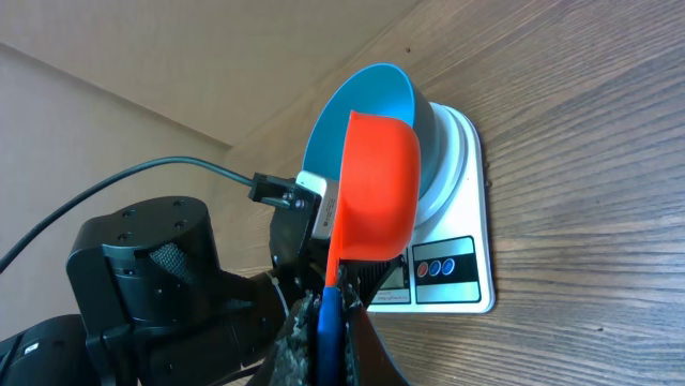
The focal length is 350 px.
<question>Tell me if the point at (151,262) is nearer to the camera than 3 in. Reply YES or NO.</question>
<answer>NO</answer>
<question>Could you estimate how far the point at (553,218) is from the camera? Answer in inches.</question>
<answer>Approximately 10.6 in</answer>
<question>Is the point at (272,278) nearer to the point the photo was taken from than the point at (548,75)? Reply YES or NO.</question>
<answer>YES</answer>
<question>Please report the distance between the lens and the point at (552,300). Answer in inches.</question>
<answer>Approximately 10.0 in</answer>
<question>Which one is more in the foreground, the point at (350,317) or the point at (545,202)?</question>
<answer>The point at (350,317)</answer>
